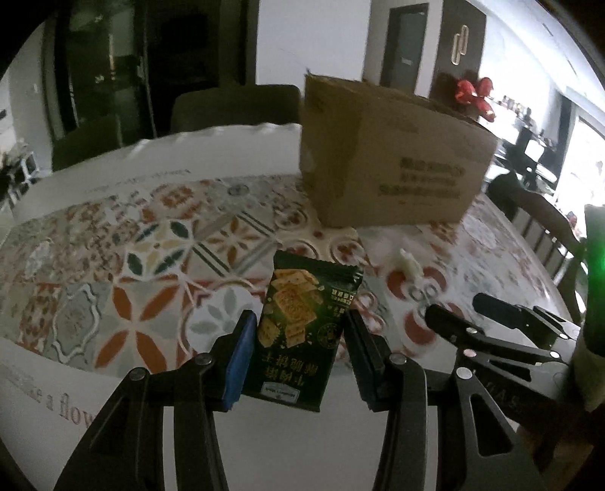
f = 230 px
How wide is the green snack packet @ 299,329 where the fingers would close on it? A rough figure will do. 0.04 m
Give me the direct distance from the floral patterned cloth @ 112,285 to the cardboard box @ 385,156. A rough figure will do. 0.30 m
